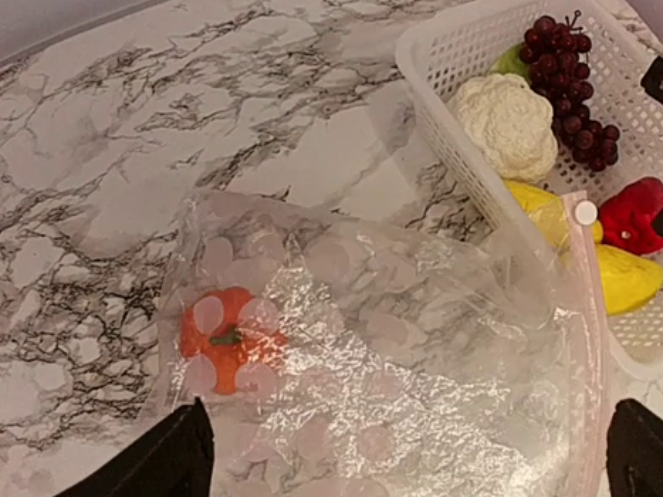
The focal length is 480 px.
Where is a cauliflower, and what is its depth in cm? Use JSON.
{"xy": [506, 119], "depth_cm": 40.7}
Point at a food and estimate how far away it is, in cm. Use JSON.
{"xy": [626, 216], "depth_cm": 41.5}
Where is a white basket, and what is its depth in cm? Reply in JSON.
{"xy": [453, 48], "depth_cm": 43.2}
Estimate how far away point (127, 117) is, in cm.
41.1
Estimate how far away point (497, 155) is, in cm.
41.5
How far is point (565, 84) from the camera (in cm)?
46.0
